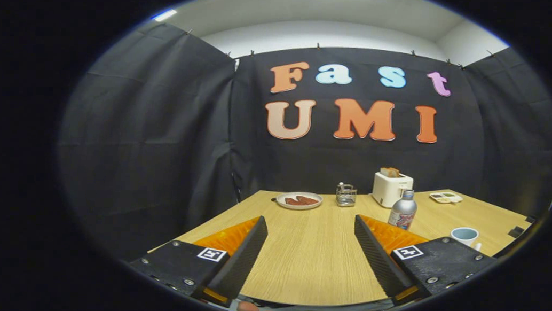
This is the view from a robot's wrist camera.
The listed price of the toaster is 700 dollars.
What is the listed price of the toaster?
700 dollars
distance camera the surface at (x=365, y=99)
Roughly 753 millimetres.
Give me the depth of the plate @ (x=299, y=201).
Roughly 693 millimetres.
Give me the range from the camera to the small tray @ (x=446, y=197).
Roughly 492 millimetres.
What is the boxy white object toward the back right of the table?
It is a white toaster with what looks like bread sticking out of the top.
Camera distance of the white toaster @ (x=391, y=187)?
Roughly 533 millimetres.
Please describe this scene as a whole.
A two-jawed gripper reaches over a light wooden tabletop in a space enclosed by black curtains. Several kitchen things, including a plate of food, a bottle and a cup, are set out on the table. Large colourful letters hang on the curtain behind it.
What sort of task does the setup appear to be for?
Possibly handling breakfast items with a gripper
